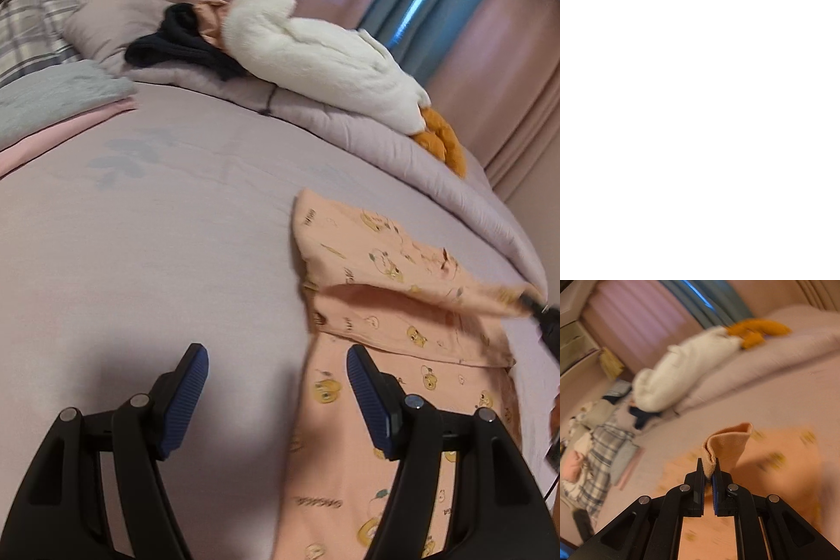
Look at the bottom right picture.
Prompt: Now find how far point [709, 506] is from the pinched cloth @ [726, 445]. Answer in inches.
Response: ~5.7 inches

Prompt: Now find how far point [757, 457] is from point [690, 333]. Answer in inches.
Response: ~44.8 inches

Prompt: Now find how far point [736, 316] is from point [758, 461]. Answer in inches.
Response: ~42.8 inches

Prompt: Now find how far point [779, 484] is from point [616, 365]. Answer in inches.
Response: ~62.3 inches

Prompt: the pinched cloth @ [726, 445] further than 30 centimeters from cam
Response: no

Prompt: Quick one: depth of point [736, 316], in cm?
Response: ~79.5 centimeters

